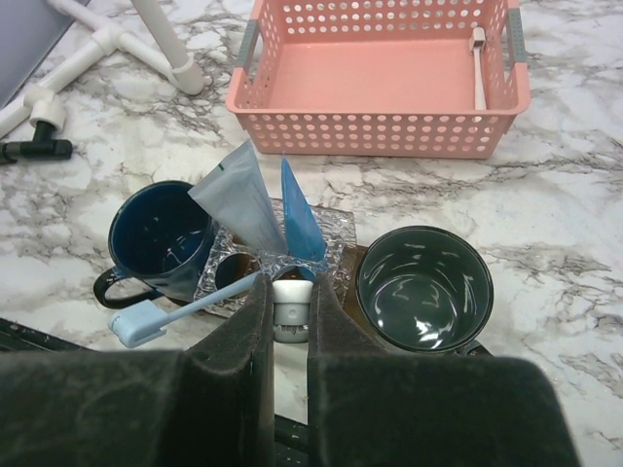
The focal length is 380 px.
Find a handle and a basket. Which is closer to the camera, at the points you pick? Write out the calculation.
Handle: pixel (109, 277), depth ≈ 30.3 cm
Basket: pixel (355, 78), depth ≈ 49.4 cm
Depths: 30.3 < 49.4
Answer: handle
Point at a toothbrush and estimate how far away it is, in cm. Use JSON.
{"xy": [477, 41], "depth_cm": 46.6}
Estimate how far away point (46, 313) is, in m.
0.42
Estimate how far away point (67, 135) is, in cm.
53.2
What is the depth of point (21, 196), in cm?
49.7
